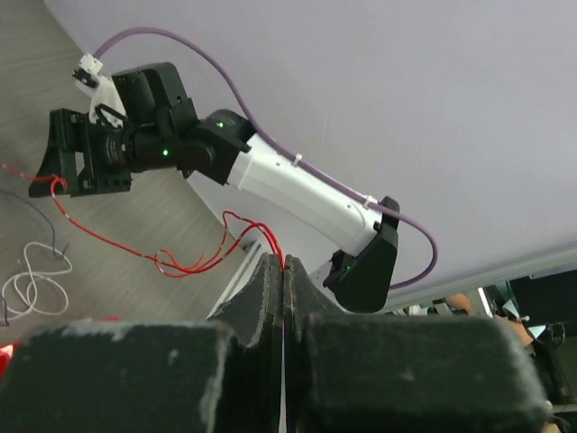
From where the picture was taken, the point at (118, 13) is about 706 millimetres away.
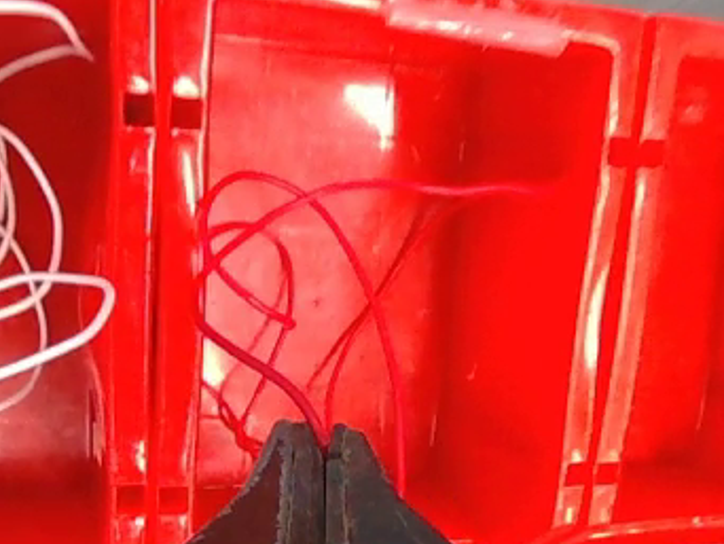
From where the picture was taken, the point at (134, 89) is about 180 millimetres away.
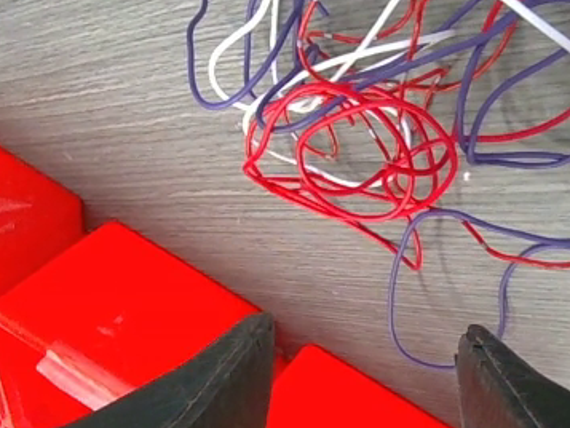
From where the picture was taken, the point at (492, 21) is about 161 millimetres away.
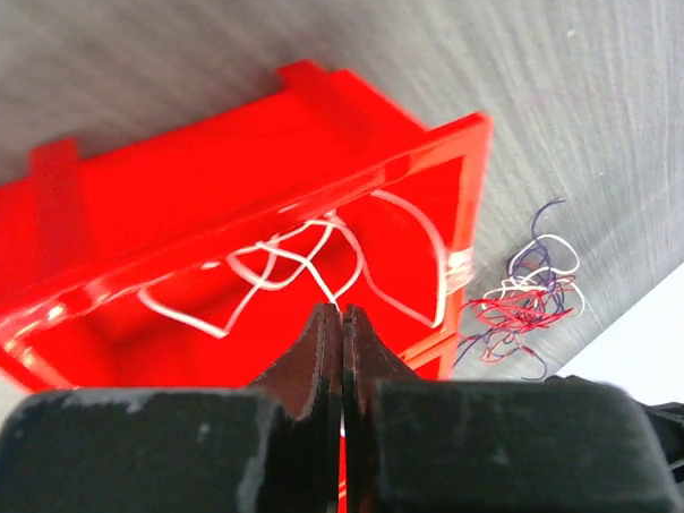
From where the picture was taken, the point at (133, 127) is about 163 millimetres away.
